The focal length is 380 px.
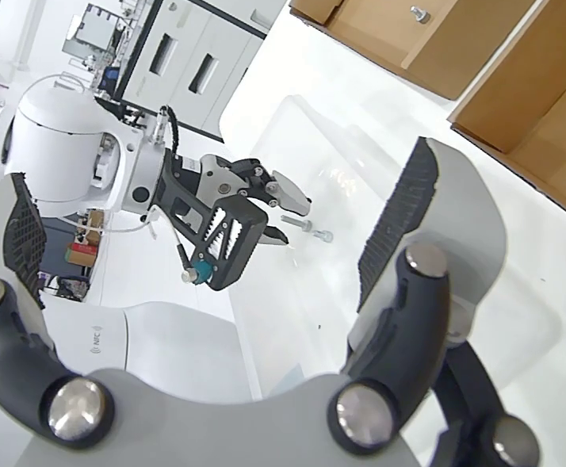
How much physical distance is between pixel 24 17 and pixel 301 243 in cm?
637.5

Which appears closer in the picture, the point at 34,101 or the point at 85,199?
the point at 34,101

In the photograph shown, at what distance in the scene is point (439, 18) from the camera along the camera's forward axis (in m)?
0.300

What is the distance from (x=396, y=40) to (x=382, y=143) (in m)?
0.130

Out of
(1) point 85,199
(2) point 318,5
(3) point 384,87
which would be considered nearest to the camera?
(1) point 85,199

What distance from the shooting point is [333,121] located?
50.0 cm

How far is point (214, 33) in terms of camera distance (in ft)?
3.373

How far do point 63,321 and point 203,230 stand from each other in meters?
0.301

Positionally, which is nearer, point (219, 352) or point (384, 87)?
point (384, 87)

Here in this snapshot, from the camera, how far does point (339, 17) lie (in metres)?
0.537

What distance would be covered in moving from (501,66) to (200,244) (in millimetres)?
243

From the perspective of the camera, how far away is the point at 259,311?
0.412m

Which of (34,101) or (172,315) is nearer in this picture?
(34,101)

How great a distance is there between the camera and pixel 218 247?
0.283m

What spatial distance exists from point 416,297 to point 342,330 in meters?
0.340

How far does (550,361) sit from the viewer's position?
0.267 m

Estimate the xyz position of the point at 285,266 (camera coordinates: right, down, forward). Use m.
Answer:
(-0.004, 0.043, 0.508)

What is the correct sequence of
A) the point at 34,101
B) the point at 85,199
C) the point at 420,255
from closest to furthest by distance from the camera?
the point at 420,255 → the point at 34,101 → the point at 85,199

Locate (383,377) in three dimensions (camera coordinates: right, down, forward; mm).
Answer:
(16, 24, 72)

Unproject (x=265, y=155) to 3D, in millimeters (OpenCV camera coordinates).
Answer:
(-26, -91, 448)

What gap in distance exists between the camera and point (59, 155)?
281 millimetres

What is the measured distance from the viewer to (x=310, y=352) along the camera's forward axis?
437 mm

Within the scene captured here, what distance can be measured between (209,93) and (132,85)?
0.801 feet
